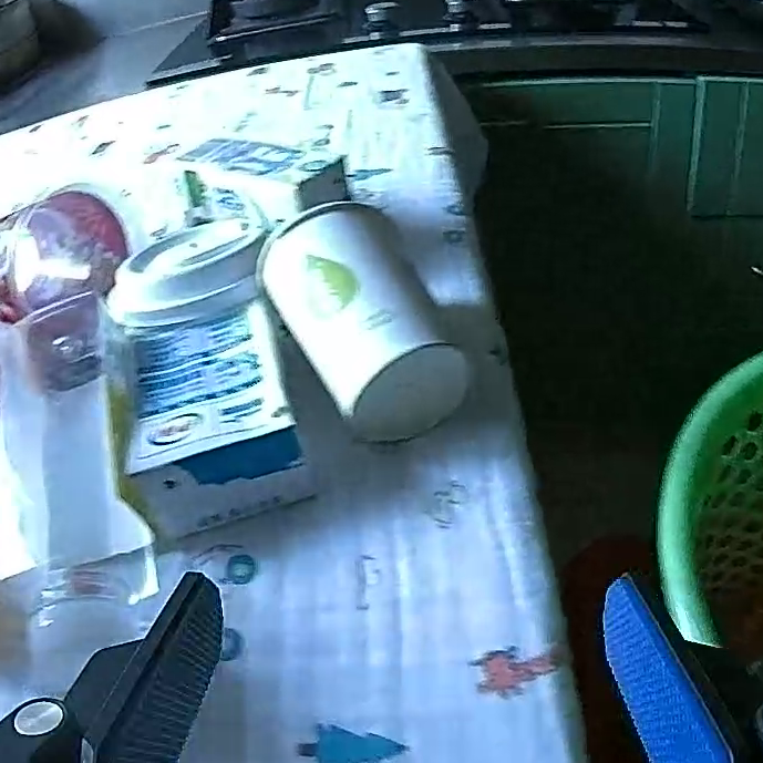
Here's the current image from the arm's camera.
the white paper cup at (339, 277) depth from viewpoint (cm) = 26.1
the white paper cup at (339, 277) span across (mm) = 52
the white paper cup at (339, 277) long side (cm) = 10.4
